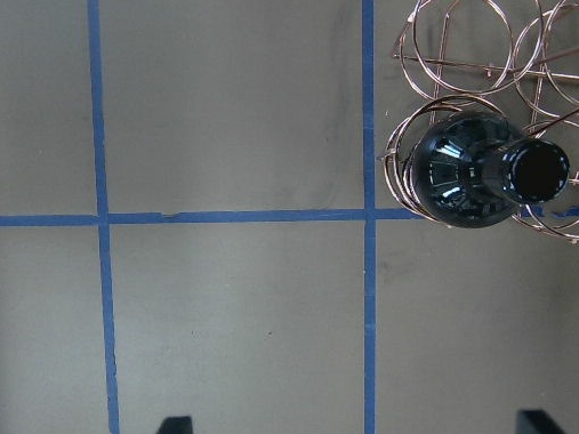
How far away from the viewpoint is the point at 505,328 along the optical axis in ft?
1.56

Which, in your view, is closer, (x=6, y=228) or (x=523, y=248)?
(x=523, y=248)

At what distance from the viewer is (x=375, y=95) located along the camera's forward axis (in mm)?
471

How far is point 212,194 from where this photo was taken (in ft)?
1.60

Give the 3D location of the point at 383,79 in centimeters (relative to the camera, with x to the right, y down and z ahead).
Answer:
(8.3, -12.2, 46.9)

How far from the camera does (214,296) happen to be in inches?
19.51

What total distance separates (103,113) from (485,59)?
34.4cm

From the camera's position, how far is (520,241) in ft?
1.54

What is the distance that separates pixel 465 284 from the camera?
1.564 feet

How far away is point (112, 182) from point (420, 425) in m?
0.36

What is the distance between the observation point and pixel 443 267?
477 millimetres

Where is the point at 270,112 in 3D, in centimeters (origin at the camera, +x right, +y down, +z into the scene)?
(-1.7, -9.3, 47.9)

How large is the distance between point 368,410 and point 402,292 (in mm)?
117

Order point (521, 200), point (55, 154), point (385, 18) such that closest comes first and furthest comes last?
1. point (521, 200)
2. point (385, 18)
3. point (55, 154)

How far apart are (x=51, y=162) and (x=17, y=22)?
128 millimetres

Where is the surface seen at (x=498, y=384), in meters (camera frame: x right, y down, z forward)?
(0.193, 0.155, 0.481)

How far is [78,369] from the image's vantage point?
511 millimetres

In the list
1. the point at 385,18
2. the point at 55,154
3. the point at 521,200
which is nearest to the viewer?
the point at 521,200

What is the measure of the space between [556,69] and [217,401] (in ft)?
1.41

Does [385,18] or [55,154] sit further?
[55,154]

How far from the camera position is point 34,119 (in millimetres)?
496

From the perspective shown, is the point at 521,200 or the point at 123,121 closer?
the point at 521,200

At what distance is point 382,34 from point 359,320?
0.842 ft
